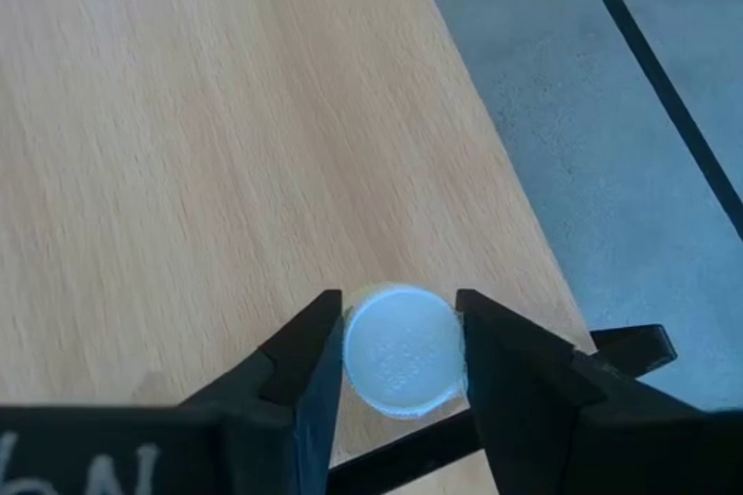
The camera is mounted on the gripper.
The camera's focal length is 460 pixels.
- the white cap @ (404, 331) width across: 2.4cm
